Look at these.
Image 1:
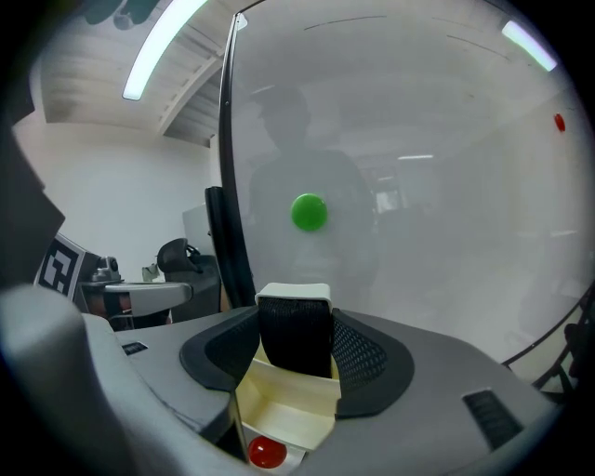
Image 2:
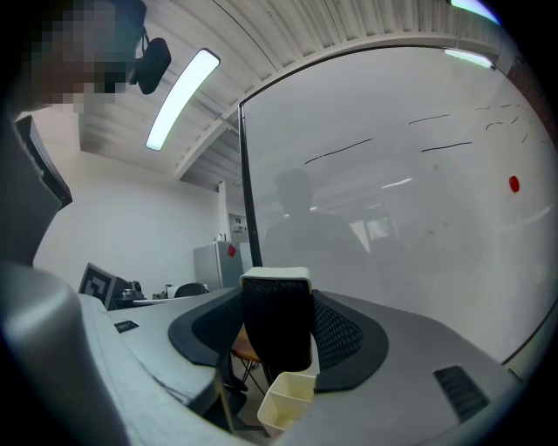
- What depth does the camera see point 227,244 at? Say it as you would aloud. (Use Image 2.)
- eighty-one inches
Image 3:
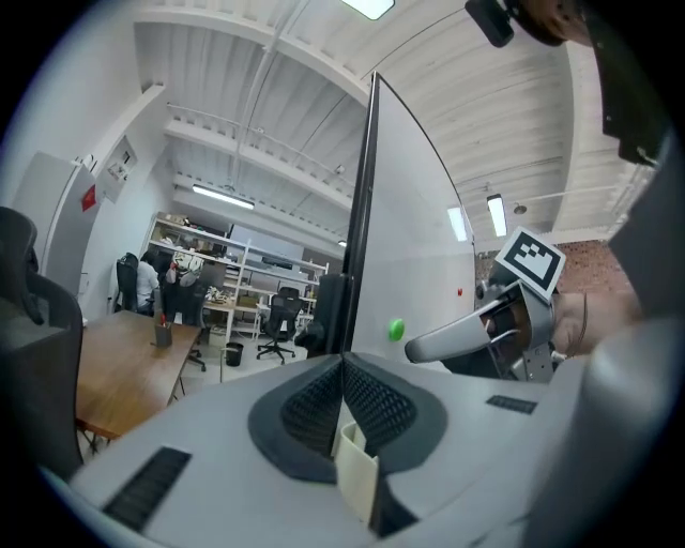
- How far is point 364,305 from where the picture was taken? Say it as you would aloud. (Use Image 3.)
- eight inches
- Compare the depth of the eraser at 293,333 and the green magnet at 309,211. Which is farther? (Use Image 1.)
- the green magnet
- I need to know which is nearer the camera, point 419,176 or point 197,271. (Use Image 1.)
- point 419,176
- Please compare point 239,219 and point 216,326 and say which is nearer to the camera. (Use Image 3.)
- point 216,326
